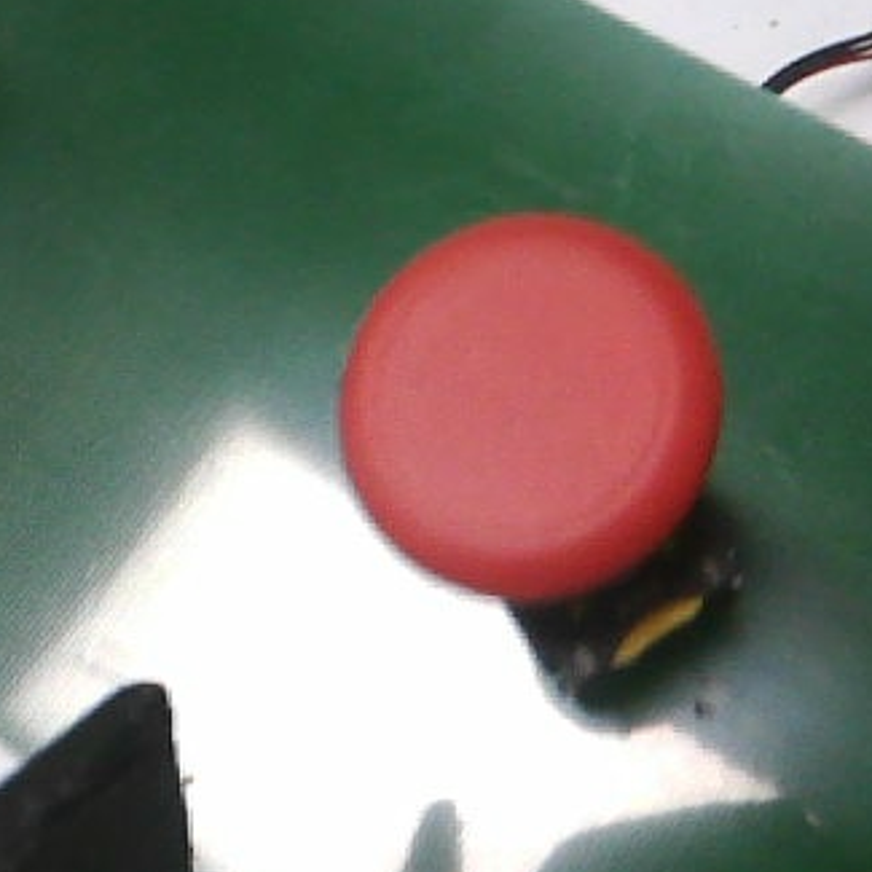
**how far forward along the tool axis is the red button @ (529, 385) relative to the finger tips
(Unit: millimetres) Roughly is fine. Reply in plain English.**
Roughly 23 millimetres.

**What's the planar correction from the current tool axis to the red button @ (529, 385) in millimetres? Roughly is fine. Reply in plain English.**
Approximately 8 millimetres left and 28 millimetres up.

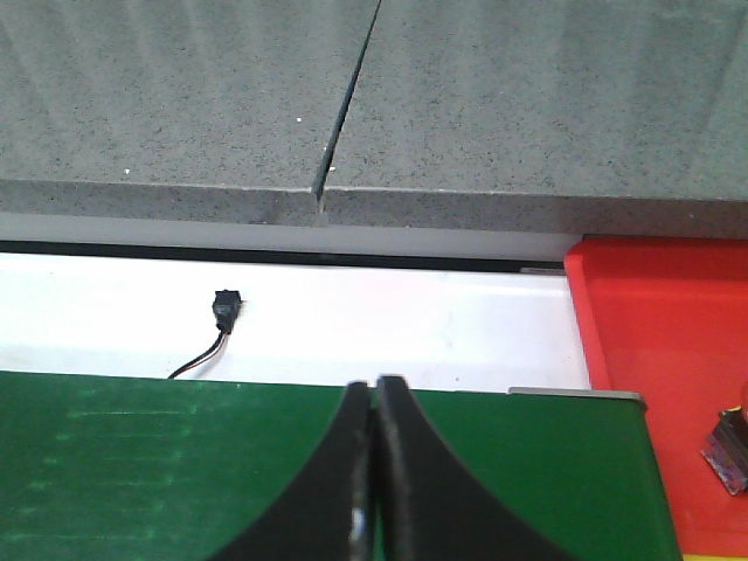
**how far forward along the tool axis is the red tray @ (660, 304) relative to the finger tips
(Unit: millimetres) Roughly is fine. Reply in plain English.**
Roughly 346 millimetres.

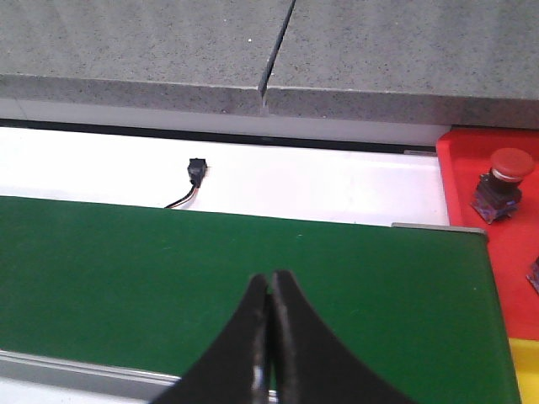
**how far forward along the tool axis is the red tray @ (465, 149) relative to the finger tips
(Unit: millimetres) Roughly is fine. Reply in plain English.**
Roughly 381 millimetres.

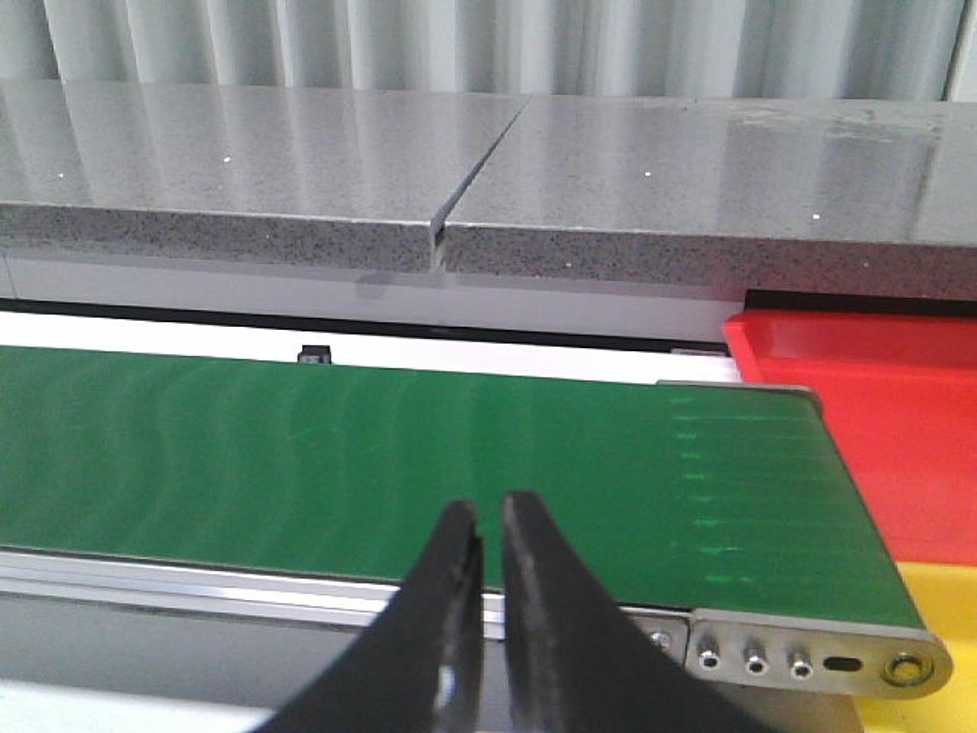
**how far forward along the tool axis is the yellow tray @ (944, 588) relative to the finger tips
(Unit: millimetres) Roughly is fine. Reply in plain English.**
Roughly 168 millimetres.

